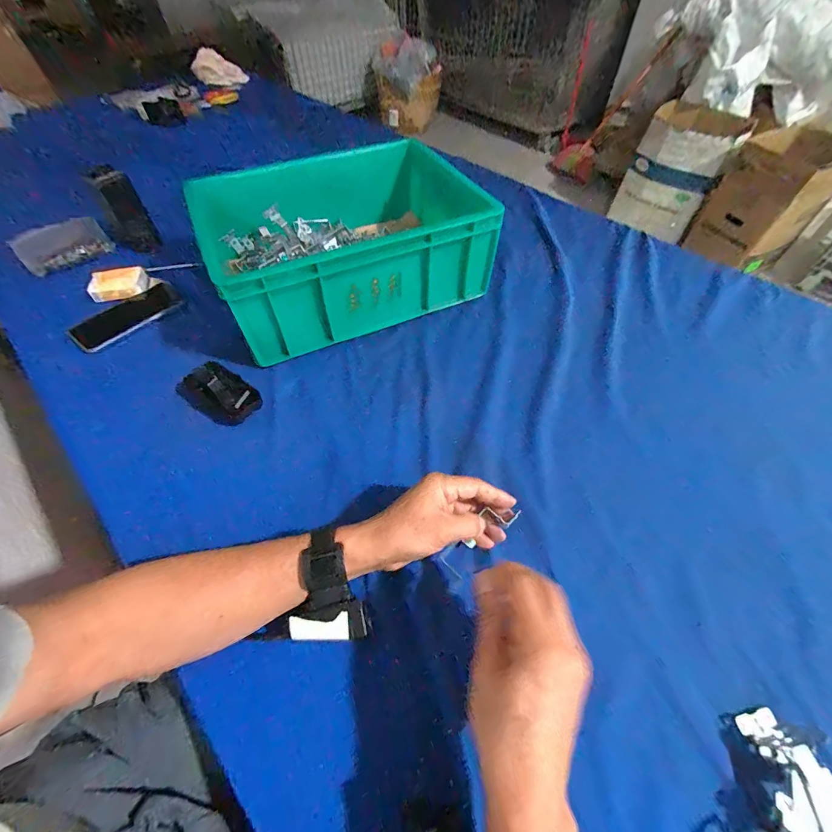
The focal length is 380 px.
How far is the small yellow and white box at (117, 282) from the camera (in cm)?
66.1
